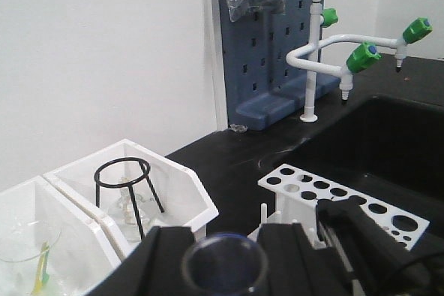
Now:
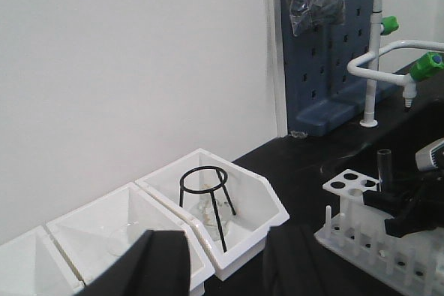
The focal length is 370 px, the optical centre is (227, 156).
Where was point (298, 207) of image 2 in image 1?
[233, 204]
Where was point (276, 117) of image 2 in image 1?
[215, 109]
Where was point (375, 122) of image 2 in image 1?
[315, 117]
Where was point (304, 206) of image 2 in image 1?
[238, 203]
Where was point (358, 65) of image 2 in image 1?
[297, 57]
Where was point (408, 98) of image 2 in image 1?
[345, 90]
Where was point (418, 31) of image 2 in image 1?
[360, 30]
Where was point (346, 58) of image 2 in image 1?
[286, 51]
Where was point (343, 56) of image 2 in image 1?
[284, 49]
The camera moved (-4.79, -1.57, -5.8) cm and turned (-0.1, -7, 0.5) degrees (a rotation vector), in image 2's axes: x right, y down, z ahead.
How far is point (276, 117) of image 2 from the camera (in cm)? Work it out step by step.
Same point in image 1: (215, 109)
Lens distortion: small
Without the rotation = (215, 109) rotated by (0.1, 7, -0.5) degrees = (260, 108)
Disparity in x = 260 - 276 = -16 px
Pixels from centre = 260 - 227 = 33 px
Depth = (focal length × move right - pixels from centre × move ahead) / disparity = (370 × (-4.79) - 33 × (-5.8)) / (-16) = (-1772.3 - (-191.4)) / (-16) = -1580.9 / (-16) = 98.8 cm
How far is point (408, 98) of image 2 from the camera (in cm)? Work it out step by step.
Same point in image 1: (345, 90)
Lens distortion: small
Without the rotation = (345, 90) rotated by (0.1, 7, -0.5) degrees = (397, 85)
Disparity in y = 85 - 98 = -13 px
Pixels from centre = 85 - 156 = -71 px
Depth = (focal length × move down - pixels from centre × move ahead) / disparity = (370 × (-1.57) - (-71) × (-5.8)) / (-13) = (-580.9 - 411.8) / (-13) = -992.7 / (-13) = 76.4 cm
